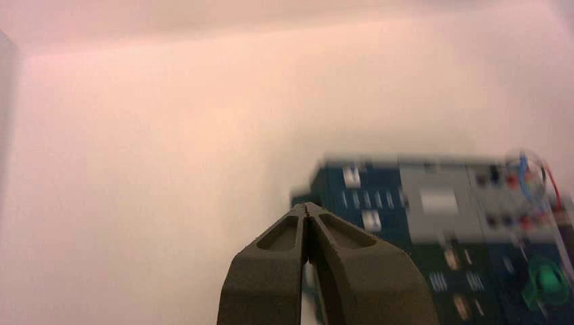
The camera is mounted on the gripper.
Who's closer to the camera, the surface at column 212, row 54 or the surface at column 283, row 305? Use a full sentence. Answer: Looking at the surface at column 212, row 54 and the surface at column 283, row 305, the camera sits closer to the surface at column 283, row 305.
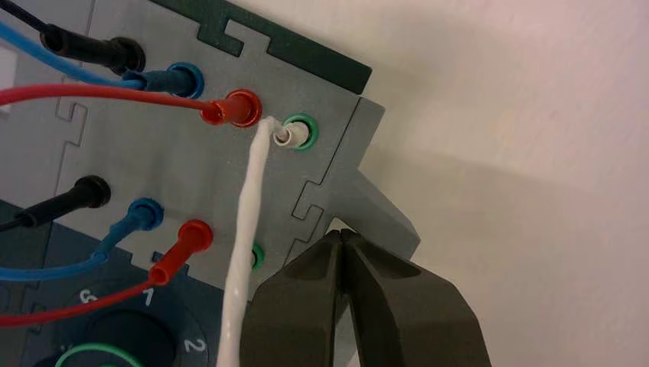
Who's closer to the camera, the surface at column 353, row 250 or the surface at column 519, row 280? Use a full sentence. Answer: Looking at the surface at column 353, row 250 and the surface at column 519, row 280, the camera sits closer to the surface at column 353, row 250.
